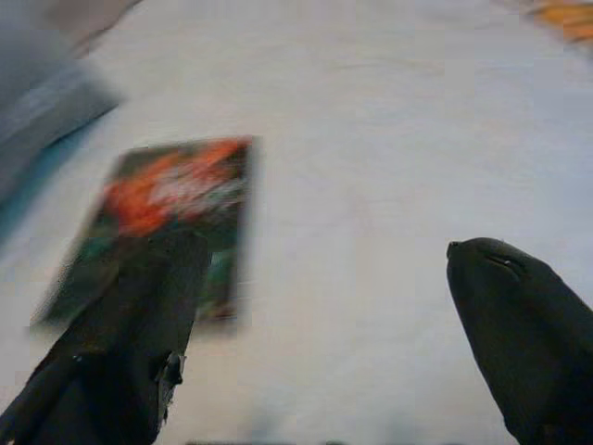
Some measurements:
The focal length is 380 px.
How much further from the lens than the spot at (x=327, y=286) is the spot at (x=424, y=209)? 0.052 m
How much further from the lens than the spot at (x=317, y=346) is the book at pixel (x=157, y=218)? 0.078 m
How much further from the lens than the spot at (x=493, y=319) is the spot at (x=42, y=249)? 0.242 m
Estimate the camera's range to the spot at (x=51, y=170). 0.399 m
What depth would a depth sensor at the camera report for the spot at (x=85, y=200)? 0.361 m
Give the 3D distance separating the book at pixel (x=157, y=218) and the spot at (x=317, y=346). 0.183 m
